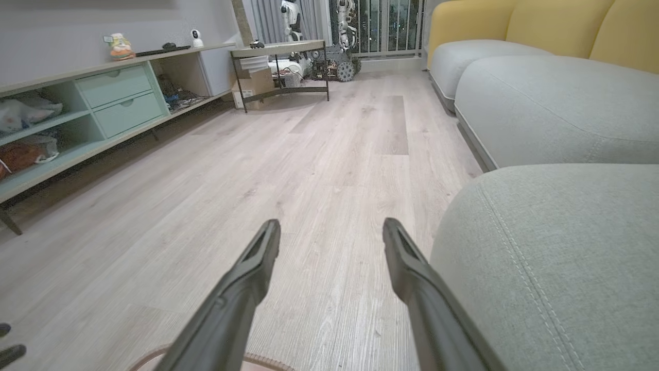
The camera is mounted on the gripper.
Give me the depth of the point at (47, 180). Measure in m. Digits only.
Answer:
1.43
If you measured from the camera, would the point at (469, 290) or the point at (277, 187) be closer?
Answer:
point at (469, 290)
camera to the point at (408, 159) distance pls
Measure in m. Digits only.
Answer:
1.21
